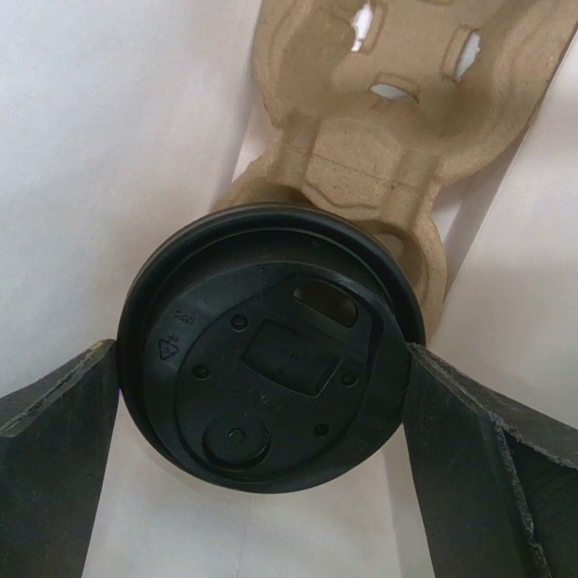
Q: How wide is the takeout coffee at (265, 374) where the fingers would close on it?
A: 7.9 centimeters
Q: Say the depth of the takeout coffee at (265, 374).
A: 13.7 centimeters
